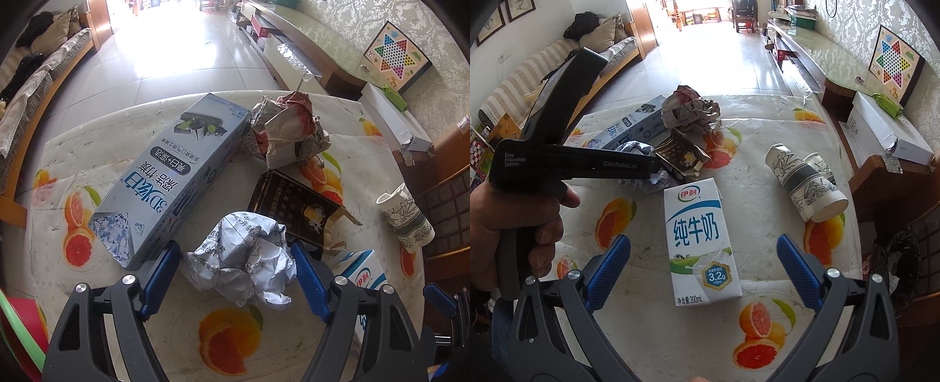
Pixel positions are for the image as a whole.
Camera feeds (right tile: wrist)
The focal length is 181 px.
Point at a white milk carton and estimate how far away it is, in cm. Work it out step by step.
Position in the image: (699, 238)
Opposite edges: (667, 250), (729, 237)
Apparent size = √((729 − 667)² + (250 − 237)²) = 63 px
Physical size ≈ 5.1 cm
Distance = focal length × physical size / apparent size = 181 × 5.1 / 63 = 14.7 cm
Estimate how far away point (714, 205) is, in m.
0.15
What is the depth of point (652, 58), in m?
1.81
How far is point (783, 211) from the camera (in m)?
0.18
